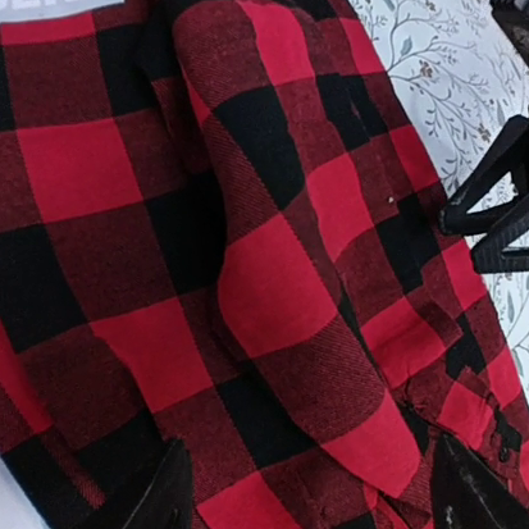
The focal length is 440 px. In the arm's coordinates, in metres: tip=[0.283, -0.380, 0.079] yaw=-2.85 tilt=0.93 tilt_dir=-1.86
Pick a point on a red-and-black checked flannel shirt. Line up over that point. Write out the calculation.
Red-and-black checked flannel shirt: pixel (182, 244)
Spot straight below the gripper: (208, 426)
Error right in the picture ≈ -0.013 m
Error up in the picture ≈ 0.065 m
Picture right, in the arm's axes = (cos(yaw), sin(yaw)) = (cos(-2.85), sin(-2.85)) = (-0.958, -0.287)
Picture up, in the arm's axes = (-sin(yaw), cos(yaw)) = (0.287, -0.958)
Move = error right × picture right + error up × picture up = -0.013 × (-0.958, -0.287) + 0.065 × (0.287, -0.958) = (0.031, -0.059) m
New position = tip + move = (0.283, -0.380) + (0.031, -0.059) = (0.314, -0.439) m
Distance to move = √(0.031² + (-0.059)²) = 0.067 m
Lined up to begin with (within 0.02 m)? 0.067 ≥ 0.02, so no
